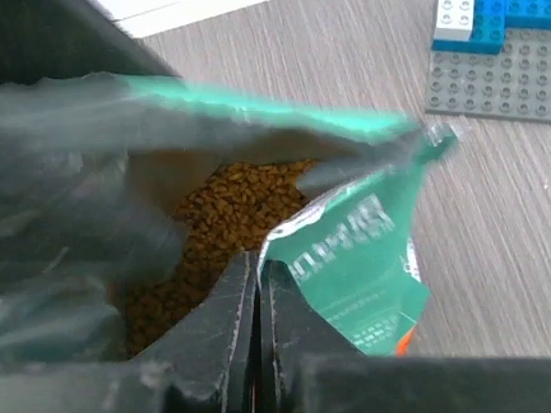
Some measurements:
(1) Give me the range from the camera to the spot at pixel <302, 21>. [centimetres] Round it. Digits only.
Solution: 58
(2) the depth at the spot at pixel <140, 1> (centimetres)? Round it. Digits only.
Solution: 67
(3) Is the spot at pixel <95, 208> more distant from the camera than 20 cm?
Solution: No.
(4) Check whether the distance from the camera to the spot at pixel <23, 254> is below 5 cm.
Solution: No.
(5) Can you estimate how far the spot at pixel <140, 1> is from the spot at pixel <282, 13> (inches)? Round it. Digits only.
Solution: 8
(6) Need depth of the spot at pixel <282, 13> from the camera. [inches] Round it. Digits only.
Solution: 23
